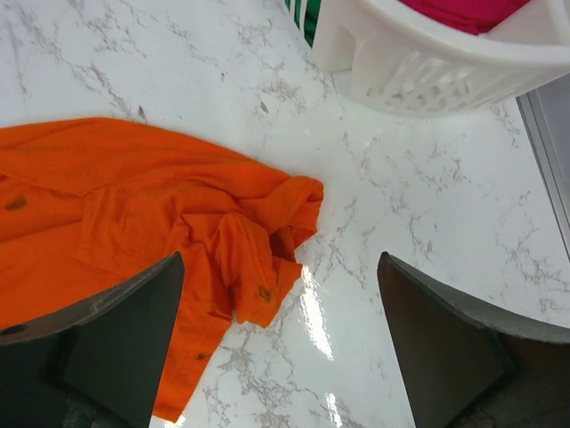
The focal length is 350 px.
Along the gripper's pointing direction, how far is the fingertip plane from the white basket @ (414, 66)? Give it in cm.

17.8

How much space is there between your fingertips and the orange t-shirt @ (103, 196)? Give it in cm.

26.6

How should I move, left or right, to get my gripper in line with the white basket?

right

